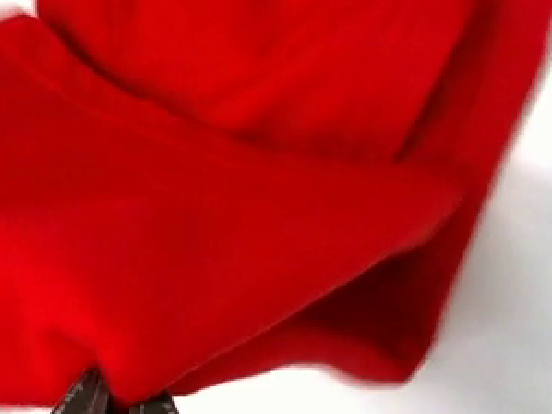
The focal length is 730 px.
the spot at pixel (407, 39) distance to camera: 27.2 centimeters
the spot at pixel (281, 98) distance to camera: 29.3 centimeters
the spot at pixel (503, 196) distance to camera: 27.8 centimeters
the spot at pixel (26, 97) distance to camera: 29.6 centimeters
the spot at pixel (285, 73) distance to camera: 29.0 centimeters
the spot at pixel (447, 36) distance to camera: 26.7 centimeters
